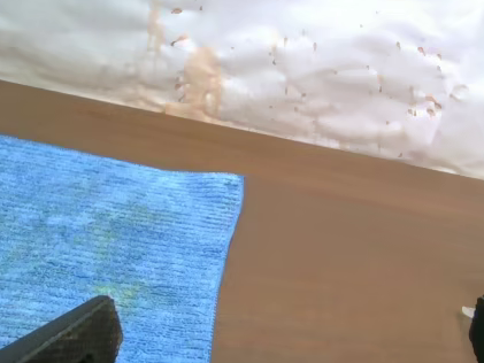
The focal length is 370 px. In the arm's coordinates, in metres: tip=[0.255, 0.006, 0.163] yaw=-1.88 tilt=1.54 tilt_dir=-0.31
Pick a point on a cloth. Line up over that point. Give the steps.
Cloth: pixel (66, 244)
Where the gripper would land: below the image
Gap right in the image ≈ -0.169 m
Gap up in the image ≈ 0.175 m
Image right, in the arm's axes = (cos(yaw), sin(yaw)) = (cos(-1.88), sin(-1.88)) = (-0.304, -0.953)
Image up, in the arm's axes = (-sin(yaw), cos(yaw)) = (0.953, -0.304)
Move = gap right × image right + gap up × image up = -0.169 × (-0.304, -0.953) + 0.175 × (0.953, -0.304) = (0.218, 0.108) m
New position = tip + move = (0.255, 0.006) + (0.218, 0.108) = (0.473, 0.114) m
Length of the move = √(0.218² + 0.108²) = 0.243 m
Already lined up (within 0.02 m)? 0.243 ≥ 0.02, so no
